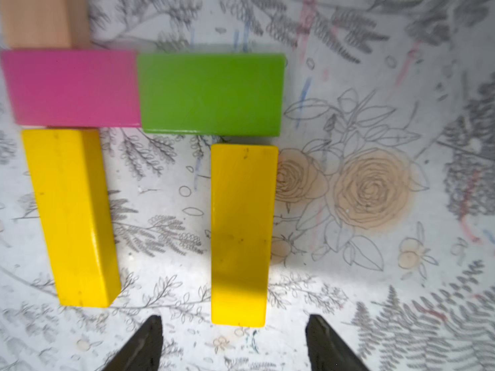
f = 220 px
The distance from the fingertips to the green block at x=203, y=93 is 9.3 cm.
In the wrist camera image, pointing straight at the short pink block at x=68, y=88 requires the gripper to move up.
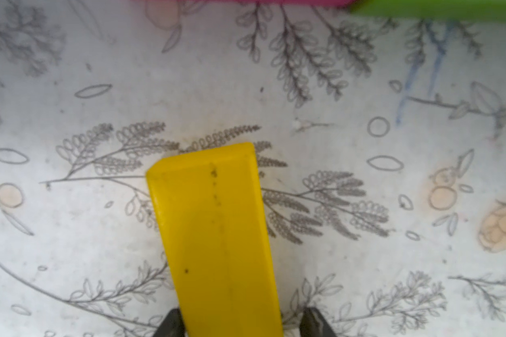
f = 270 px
The distance from the fingertips to the yellow block at x=224, y=308 is 1.7 cm.
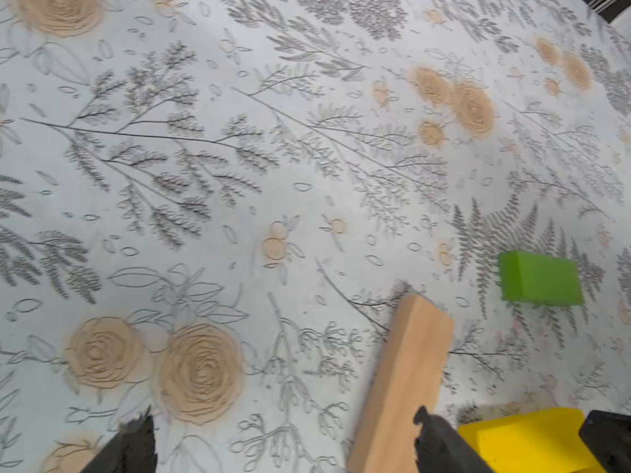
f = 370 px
The distance from the fingertips to the green block at x=539, y=278 is 22.9 cm.
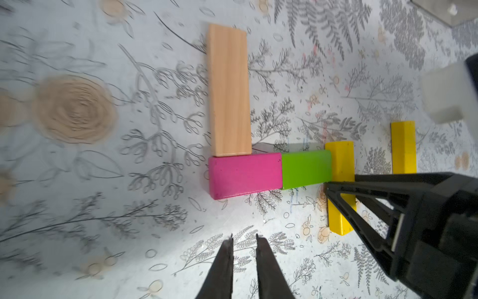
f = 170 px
The distance from the fingertips to the green block at x=306, y=166 is 9.2 cm.
